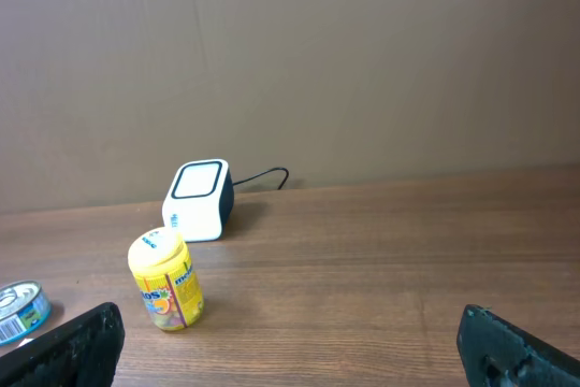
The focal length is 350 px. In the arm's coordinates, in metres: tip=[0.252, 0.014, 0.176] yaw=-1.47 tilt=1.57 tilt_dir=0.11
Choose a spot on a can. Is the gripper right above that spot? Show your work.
Can: pixel (11, 312)
Going straight down, the gripper lands: below the image
Error right in the image: about -0.333 m
Error up in the image: about 0.213 m
Image right, in the arm's axes = (cos(yaw), sin(yaw)) = (cos(-1.47), sin(-1.47)) = (0.101, -0.995)
Image up, in the arm's axes = (-sin(yaw), cos(yaw)) = (0.995, 0.101)
Move = error right * image right + error up * image up = -0.333 * (0.101, -0.995) + 0.213 * (0.995, 0.101) = (0.178, 0.353) m
New position = tip + move = (0.252, 0.014) + (0.178, 0.353) = (0.430, 0.367) m
Length of the move = sqrt(0.178^2 + 0.353^2) = 0.395 m
Lined up (within 0.02 m)? 0.395 >= 0.02, so no
